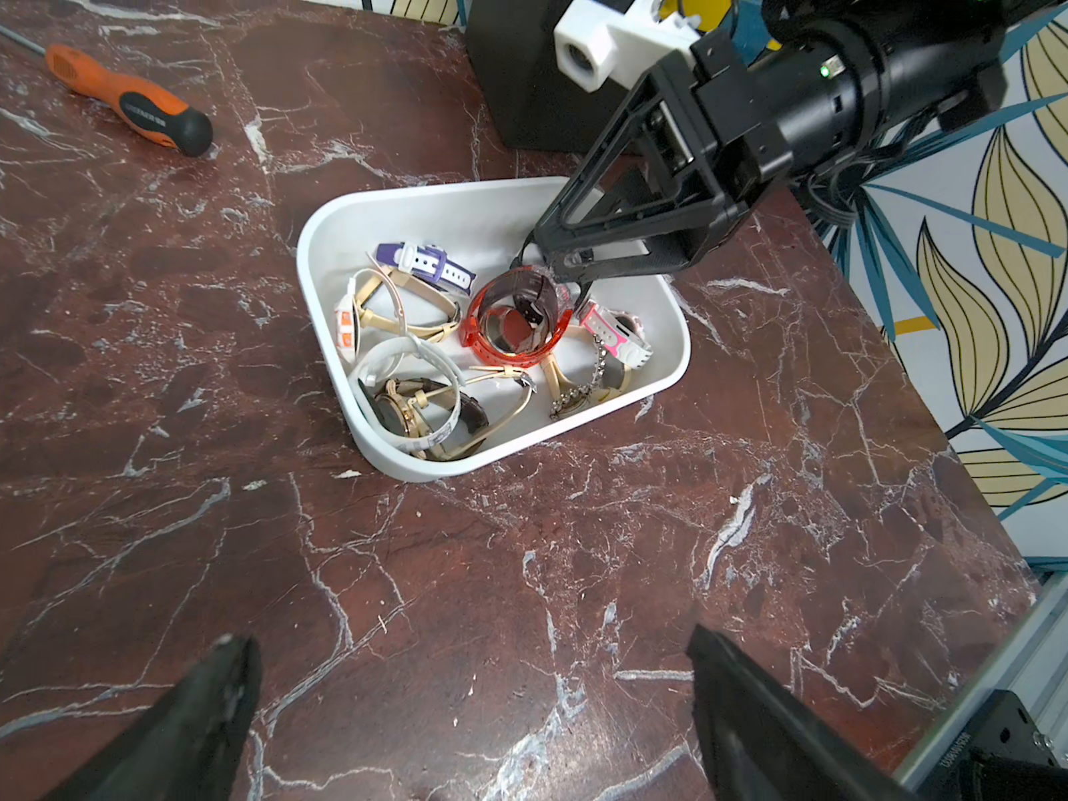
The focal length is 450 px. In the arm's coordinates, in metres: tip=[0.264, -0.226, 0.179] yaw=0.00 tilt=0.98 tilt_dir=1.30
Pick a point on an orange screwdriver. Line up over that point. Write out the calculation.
Orange screwdriver: at (147, 107)
Where the gripper would land: (355, 640)
Offset right in the image ≈ -0.163 m
Offset up in the image ≈ 0.279 m
Image right, in the arm's axes = (cos(yaw), sin(yaw)) = (cos(0.00), sin(0.00)) = (1.000, 0.000)
Image up, in the arm's axes = (-sin(yaw), cos(yaw)) = (0.000, 1.000)
Move = offset right × image right + offset up × image up = -0.163 × (1.000, 0.000) + 0.279 × (0.000, 1.000) = (-0.163, 0.279) m
Target = tip + move = (0.264, -0.226) + (-0.163, 0.279) = (0.101, 0.053) m
Length of the move = √((-0.163)² + 0.279²) = 0.323 m
Lined up before moving (within 0.02 m)? 0.323 ≥ 0.02, so no
